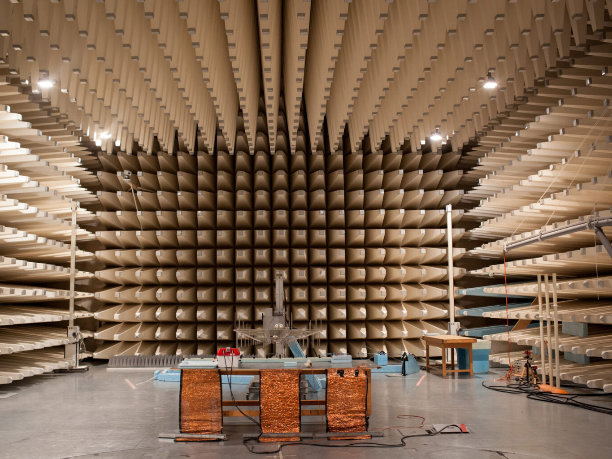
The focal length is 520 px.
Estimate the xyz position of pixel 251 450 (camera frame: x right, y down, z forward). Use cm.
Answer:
(-45, 184, 432)

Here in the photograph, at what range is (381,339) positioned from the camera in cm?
1072

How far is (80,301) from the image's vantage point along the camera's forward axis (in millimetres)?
11010

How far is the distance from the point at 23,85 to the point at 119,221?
335cm

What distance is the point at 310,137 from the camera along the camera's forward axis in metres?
10.5

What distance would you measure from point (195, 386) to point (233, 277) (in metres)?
5.63

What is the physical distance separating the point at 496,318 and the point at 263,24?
867cm

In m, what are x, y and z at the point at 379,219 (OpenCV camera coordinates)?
(1.48, -0.20, 10.65)

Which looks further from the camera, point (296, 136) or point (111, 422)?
point (296, 136)

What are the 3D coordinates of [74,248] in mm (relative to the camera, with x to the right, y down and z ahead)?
(-4048, 326, 9021)

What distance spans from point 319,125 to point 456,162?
391cm

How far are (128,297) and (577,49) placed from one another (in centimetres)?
866

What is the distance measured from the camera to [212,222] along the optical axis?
10617 millimetres

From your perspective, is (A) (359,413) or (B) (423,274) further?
(B) (423,274)

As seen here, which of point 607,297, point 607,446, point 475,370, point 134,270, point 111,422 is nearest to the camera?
point 607,446

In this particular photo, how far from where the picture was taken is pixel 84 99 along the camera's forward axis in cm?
760

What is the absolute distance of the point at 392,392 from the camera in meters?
6.90

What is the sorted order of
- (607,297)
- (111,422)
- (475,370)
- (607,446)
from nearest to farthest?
(607,446) → (111,422) → (607,297) → (475,370)

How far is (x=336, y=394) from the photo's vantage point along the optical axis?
4990 millimetres

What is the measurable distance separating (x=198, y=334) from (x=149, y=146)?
3852mm

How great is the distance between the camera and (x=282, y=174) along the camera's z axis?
1065 cm

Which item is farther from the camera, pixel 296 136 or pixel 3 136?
pixel 296 136

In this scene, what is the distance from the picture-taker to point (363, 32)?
620 centimetres
